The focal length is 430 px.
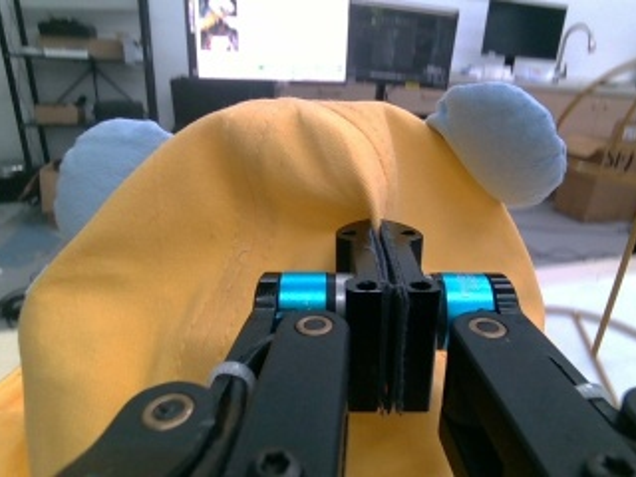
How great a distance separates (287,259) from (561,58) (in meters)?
3.815

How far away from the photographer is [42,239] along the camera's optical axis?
2091 mm

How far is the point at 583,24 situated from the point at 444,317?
395.4cm

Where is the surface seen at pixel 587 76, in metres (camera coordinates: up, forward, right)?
(1.274, 3.287, 2.118)

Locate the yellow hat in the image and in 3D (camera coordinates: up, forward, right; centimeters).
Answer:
(241,259), at (-0.7, 13.6, -2.4)

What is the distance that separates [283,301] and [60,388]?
0.217ft

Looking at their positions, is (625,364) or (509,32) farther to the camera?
(509,32)

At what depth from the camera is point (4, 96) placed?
2565 millimetres

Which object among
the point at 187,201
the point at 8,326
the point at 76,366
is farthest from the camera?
the point at 8,326

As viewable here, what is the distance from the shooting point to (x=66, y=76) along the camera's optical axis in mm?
2685

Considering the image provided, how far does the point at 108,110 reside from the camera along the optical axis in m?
2.548

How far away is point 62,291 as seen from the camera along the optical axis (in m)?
0.121

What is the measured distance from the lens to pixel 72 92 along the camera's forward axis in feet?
8.940

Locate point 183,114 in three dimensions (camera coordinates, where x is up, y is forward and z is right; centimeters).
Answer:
(78.5, 275.2, -84.3)

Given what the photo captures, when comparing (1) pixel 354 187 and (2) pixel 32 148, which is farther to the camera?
(2) pixel 32 148

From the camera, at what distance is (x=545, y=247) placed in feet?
8.096

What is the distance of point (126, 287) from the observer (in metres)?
0.129

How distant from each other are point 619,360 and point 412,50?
1.689 meters
